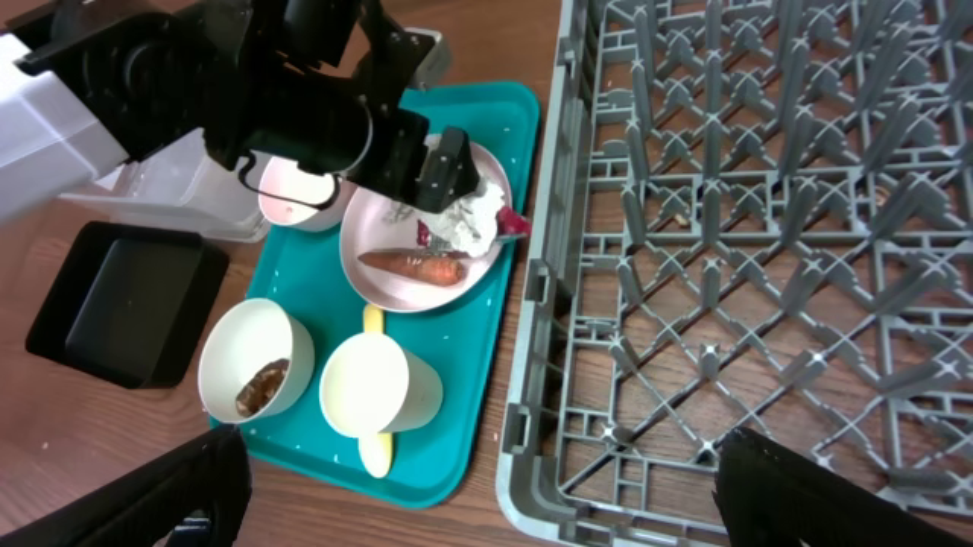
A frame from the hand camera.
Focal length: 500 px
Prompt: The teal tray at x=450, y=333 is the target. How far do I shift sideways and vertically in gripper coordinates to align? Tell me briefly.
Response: Go 3.0 cm left and 16.5 cm down.

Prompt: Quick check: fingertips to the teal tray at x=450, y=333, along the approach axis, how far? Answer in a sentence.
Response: Projected onto the approach axis, the distance from the fingertips to the teal tray at x=450, y=333 comes to 31.1 cm.

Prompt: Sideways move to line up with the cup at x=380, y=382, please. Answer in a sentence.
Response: I need to move sideways to line up with the cup at x=380, y=382, and the move is 7.8 cm left.

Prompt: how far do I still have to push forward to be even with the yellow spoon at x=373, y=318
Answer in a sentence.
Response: To be level with the yellow spoon at x=373, y=318, the gripper must still advance 34.5 cm.

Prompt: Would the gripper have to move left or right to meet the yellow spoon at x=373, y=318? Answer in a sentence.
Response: To bring the tool in line with the yellow spoon at x=373, y=318, nudge it left.

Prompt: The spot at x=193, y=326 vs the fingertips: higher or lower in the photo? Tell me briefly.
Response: The spot at x=193, y=326 is higher in the photo.

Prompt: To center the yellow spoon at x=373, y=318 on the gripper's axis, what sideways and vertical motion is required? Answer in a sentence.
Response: It's 10.8 cm left and 17.0 cm down in the gripper's frame.

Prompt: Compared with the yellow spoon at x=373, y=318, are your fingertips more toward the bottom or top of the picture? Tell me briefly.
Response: The fingertips are nearer the bottom of the picture than the yellow spoon at x=373, y=318.

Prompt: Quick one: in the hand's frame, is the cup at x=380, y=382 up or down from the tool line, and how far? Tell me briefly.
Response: Move the gripper 16.0 cm down.

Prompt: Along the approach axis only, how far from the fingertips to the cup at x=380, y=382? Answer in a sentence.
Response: The approach depth from the fingertips to the cup at x=380, y=382 is about 23.3 cm.

